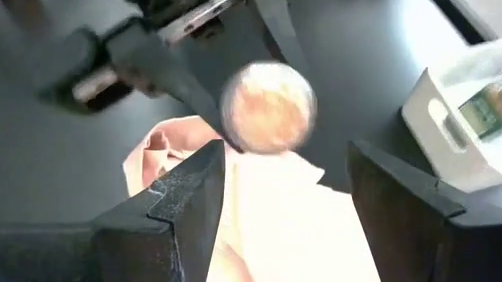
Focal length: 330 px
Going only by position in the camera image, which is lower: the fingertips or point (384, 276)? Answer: Point (384, 276) is lower in the camera image.
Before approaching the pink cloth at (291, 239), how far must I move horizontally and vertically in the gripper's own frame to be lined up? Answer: The gripper should go 2 centimetres right and 17 centimetres down.
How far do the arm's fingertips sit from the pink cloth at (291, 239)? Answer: I'd put it at 22 centimetres.
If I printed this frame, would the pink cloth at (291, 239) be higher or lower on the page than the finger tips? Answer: In the frame, the pink cloth at (291, 239) appears lower than the finger tips.
